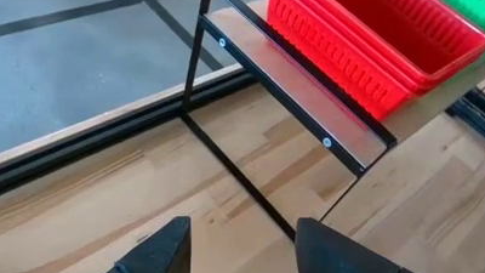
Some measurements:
The red basket @ (410, 27): does the gripper go up or down in its camera picture to point straight at it?
up
Find the distance between the red basket @ (410, 27) and the camera. Round it. Spell it out.
thirty-four centimetres
what's the side-to-side gap from the fingers to the red basket @ (410, 27)
Round it. Spell it out.
right by sixteen centimetres
